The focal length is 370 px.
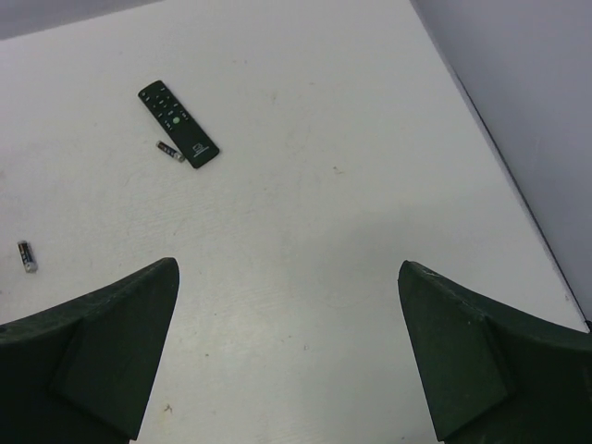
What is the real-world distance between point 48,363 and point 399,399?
34.0 centimetres

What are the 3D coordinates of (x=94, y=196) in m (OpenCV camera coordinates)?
(-0.249, -0.030, 0.452)

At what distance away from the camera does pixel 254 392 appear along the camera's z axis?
1.163 feet

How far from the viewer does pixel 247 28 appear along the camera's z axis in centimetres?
53.6

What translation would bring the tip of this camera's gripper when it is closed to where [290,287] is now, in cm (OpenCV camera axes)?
(0.0, 5.2, 24.0)

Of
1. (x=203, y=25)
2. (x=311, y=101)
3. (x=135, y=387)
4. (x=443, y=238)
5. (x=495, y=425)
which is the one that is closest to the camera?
(x=495, y=425)

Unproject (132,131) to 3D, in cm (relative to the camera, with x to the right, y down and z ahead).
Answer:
(-21.6, -11.9, 48.4)

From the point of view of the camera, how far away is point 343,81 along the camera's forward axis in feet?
1.589

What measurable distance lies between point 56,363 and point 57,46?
2.138ft

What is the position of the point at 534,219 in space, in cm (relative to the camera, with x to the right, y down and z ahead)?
(27.3, -0.1, 40.9)

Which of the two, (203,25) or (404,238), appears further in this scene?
(203,25)

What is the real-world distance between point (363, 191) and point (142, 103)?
32.7 cm

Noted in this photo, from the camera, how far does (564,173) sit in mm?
367

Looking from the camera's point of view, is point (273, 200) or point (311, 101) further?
point (311, 101)

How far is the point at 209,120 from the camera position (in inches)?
18.89

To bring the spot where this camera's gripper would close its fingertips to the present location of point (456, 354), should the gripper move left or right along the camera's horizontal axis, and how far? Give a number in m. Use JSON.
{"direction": "right", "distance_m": 0.046}

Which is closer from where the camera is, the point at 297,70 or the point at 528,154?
the point at 528,154

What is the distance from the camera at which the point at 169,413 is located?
0.354 m

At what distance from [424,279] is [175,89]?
482 mm

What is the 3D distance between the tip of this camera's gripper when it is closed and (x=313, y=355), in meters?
0.244

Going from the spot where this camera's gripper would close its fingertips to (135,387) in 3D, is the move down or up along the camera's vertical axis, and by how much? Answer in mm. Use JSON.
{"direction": "down", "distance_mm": 31}

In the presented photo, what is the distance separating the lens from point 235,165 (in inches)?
17.76

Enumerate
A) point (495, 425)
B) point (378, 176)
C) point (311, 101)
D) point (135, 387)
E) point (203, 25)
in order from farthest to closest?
point (203, 25) > point (311, 101) > point (378, 176) > point (135, 387) > point (495, 425)

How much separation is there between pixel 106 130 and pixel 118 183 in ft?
0.288

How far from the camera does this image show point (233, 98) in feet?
1.606

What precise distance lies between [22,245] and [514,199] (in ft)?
1.876

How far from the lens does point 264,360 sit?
1.196ft
